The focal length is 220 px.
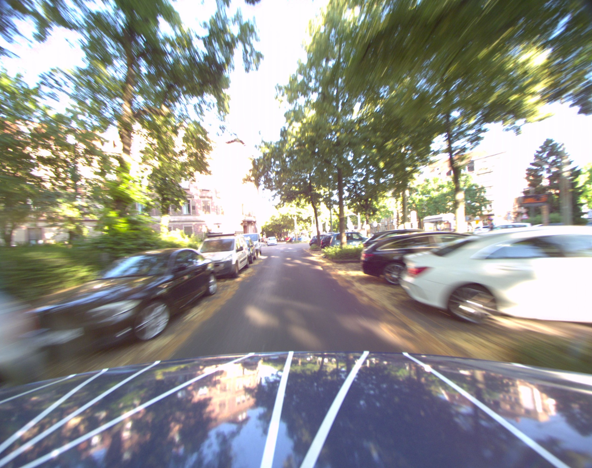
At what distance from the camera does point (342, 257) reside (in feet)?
38.4

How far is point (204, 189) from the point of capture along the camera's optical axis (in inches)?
1353

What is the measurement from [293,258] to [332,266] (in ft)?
15.8

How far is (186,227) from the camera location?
3291cm

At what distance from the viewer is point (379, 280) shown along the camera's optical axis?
743 centimetres

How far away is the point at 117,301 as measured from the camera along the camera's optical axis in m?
3.28

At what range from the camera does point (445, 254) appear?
13.1ft

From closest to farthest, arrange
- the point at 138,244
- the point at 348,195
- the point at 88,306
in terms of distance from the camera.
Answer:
the point at 88,306
the point at 138,244
the point at 348,195

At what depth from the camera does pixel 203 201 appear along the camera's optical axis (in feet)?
113

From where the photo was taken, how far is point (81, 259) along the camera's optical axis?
6290 millimetres

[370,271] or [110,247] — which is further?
[110,247]

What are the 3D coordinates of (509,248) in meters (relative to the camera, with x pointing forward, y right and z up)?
(3.36, 3.16, -0.22)

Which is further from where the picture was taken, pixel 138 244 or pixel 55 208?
pixel 55 208

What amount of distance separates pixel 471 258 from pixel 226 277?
701 cm

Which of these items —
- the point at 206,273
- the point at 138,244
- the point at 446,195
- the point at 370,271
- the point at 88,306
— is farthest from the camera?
the point at 446,195

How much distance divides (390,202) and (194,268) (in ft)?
176

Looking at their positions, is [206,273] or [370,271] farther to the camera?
[370,271]

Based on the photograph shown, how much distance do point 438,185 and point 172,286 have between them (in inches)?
2593

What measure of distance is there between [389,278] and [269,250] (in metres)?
20.3

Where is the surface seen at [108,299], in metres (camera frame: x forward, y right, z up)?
(3.34, -2.91, -1.00)

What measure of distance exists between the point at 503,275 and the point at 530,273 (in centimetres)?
28

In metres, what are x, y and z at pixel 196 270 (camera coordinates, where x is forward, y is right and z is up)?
(5.49, -2.50, -0.91)

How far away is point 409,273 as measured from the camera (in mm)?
4175
